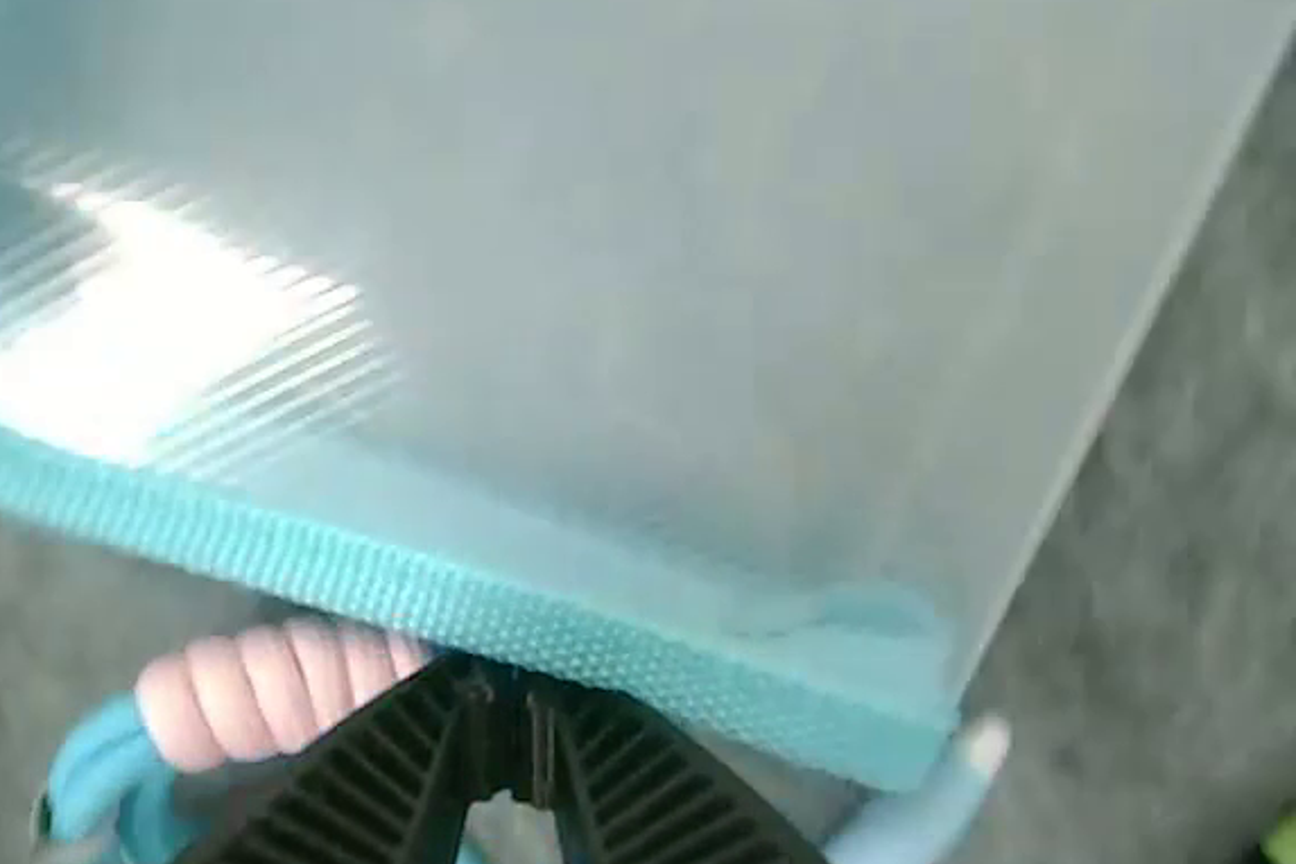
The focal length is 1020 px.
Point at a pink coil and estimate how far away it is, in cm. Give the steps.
Location: (252, 695)
Endpoints: (143, 718), (428, 657)
Apparent size = sqrt((428 - 143)**2 + (718 - 657)**2) = 291 px
Actual size ~ 3.3 cm
Distance from the camera = focal length * actual size / apparent size = 1020 * 3.3 / 291 = 11.6 cm
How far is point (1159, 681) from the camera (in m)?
0.139
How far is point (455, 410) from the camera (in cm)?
12.4
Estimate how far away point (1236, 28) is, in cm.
11.4
